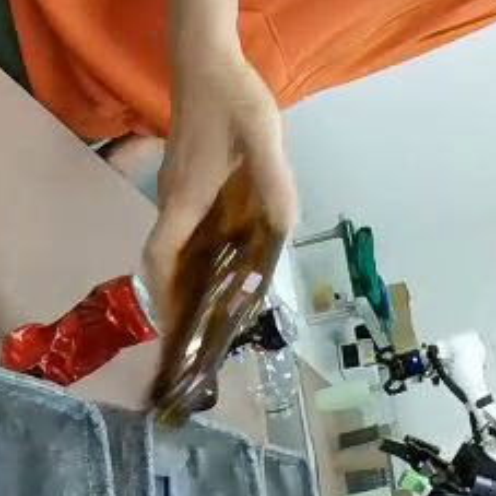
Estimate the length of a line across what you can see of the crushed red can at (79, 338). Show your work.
Actual span ~ 4.7 cm
Opposite edges: (65, 312), (95, 368)
Apparent span = sqrt((95 - 65)**2 + (368 - 312)**2) = 64 px
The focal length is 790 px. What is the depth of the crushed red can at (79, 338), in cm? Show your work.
Depth = focal length * actual span / apparent span = 790 * 4.7 / 64 = 58.0 cm
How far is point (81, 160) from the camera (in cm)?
81.3
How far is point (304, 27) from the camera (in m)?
0.716
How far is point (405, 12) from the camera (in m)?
0.738
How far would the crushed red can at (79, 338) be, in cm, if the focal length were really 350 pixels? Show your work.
Depth = focal length * actual span / apparent span = 350 * 4.7 / 64 = 25.7 cm
